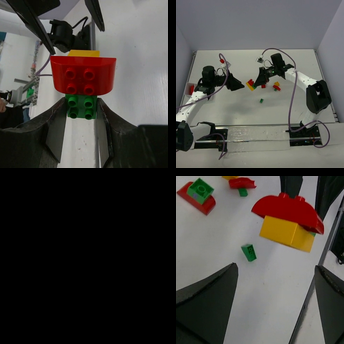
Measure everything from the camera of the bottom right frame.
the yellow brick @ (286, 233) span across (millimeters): 20
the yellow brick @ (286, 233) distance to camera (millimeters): 153
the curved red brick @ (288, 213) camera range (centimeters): 15
